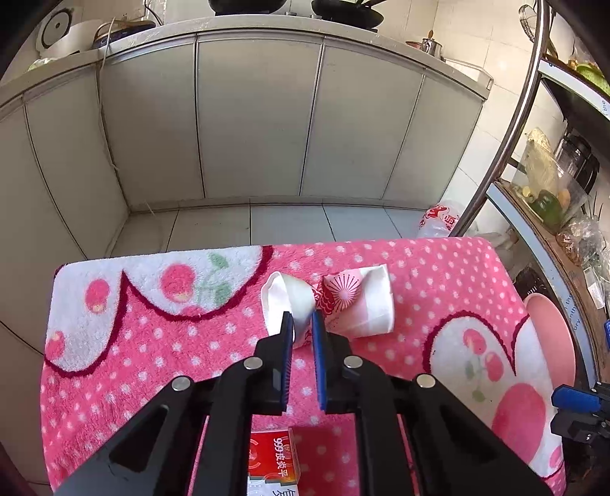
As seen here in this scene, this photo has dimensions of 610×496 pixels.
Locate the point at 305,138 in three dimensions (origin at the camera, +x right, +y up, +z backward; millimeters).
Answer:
(7, 439, -775)

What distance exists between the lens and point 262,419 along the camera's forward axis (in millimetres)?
121

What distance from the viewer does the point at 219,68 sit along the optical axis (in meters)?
0.513

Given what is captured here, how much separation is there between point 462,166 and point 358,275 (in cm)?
117.5

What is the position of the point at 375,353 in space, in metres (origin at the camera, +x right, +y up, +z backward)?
(0.054, -0.070, -0.160)

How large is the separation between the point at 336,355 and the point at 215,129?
83.2 centimetres

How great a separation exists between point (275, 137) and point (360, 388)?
0.846m

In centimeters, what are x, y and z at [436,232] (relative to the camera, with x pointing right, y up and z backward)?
(53.6, 10.8, -83.4)

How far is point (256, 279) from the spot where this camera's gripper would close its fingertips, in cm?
6.2

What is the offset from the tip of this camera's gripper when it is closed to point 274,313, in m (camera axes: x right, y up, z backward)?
(-0.017, 0.002, -0.009)

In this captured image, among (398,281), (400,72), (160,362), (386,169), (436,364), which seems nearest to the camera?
(160,362)

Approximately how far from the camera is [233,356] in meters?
0.145

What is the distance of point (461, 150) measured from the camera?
86.5 centimetres

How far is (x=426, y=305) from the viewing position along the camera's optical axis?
19.2 cm

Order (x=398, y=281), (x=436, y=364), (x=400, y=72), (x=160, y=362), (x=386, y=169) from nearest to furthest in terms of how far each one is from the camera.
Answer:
(x=160, y=362)
(x=436, y=364)
(x=398, y=281)
(x=400, y=72)
(x=386, y=169)

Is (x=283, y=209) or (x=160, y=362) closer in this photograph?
(x=160, y=362)

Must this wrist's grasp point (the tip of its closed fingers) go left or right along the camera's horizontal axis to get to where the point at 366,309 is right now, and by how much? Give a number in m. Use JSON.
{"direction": "right", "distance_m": 0.042}

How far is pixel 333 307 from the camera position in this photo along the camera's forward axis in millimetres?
149

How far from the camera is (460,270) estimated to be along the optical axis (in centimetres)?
22.0

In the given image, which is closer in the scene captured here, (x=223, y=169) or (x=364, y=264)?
(x=364, y=264)

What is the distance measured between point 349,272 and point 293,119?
748 millimetres

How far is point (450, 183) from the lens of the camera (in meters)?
1.012

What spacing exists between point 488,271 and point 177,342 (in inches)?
13.09

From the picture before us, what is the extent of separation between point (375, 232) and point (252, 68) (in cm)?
81.6

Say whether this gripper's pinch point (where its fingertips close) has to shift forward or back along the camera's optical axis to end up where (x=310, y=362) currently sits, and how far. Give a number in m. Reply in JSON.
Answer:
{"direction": "forward", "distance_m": 0.020}

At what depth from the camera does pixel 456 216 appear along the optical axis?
2.667ft

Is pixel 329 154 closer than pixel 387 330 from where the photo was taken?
No
